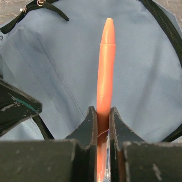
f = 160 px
How far does the camera sit from the surface at [7, 129]? Roughly is fine.
Answer:
approximately 154 mm
Which is the more faraway one, the orange pen at [105, 64] or the open blue-grey backpack at [144, 76]?
Answer:
the open blue-grey backpack
nearer the camera? the surface at [39, 78] or the surface at [3, 91]
Answer:
the surface at [3, 91]
If you measured straight from the surface at [95, 28] to the surface at [74, 76] with a ruler, what would you get? Roughly is fine.
Answer:
approximately 85 mm
Depth estimate for the surface at [105, 88], please. Roughly is fine.
Answer:
approximately 118 mm
depth from camera for the surface at [74, 76]
Roughly is fine.
Answer:
approximately 257 mm
How far into the scene is the surface at [68, 112], counting from the camera? Roughly is fine.
Answer:
approximately 235 mm
Distance of the surface at [95, 28] from the lens? Roughly is fine.
Answer:
approximately 263 mm
